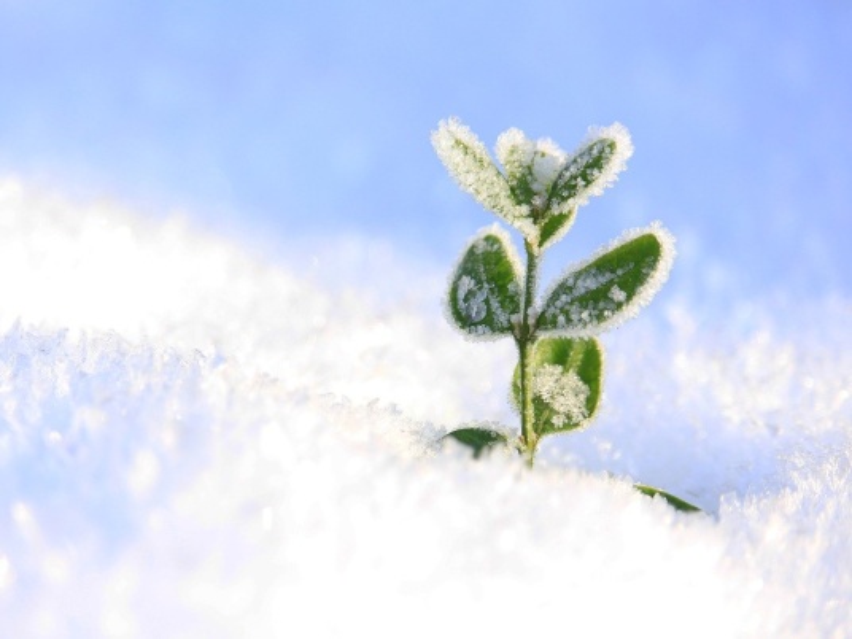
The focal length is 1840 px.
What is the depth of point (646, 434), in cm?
28.2
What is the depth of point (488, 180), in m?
0.233
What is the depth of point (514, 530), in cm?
18.6
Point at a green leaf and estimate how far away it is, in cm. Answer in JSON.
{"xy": [609, 285], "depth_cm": 23.3}
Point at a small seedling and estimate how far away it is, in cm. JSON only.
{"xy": [569, 301], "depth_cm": 23.4}
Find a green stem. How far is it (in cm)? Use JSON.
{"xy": [528, 355], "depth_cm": 23.8}
